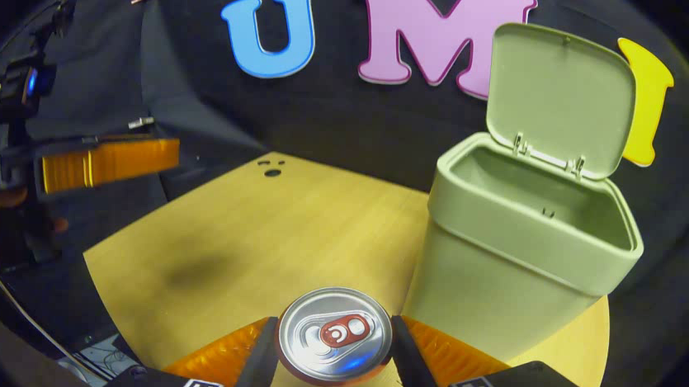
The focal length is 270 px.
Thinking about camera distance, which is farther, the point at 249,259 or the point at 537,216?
the point at 249,259

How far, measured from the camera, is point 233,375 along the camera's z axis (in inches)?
2.68

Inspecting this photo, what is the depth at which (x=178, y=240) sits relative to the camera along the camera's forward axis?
504 millimetres

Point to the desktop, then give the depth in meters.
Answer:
(266, 237), 0.532 meters

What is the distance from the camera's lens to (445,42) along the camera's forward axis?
0.399 meters

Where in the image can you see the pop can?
(335, 336)

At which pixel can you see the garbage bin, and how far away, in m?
(506,270), 0.169 m

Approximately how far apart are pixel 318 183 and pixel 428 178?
0.304 meters

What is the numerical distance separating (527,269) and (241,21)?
2.672 ft

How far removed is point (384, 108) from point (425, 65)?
0.160 meters

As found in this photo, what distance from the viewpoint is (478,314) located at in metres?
0.203

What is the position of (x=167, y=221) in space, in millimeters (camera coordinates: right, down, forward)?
(-454, 74, 570)

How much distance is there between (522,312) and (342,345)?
0.173m

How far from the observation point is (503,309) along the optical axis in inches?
7.07

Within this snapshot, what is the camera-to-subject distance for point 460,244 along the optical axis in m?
0.196

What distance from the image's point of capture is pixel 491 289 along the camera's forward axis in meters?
0.185

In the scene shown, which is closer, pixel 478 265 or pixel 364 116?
pixel 478 265

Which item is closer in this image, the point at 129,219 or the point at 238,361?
the point at 238,361

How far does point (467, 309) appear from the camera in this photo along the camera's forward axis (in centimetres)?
21.0

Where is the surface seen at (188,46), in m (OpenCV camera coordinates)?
(-0.543, -0.615, 0.681)
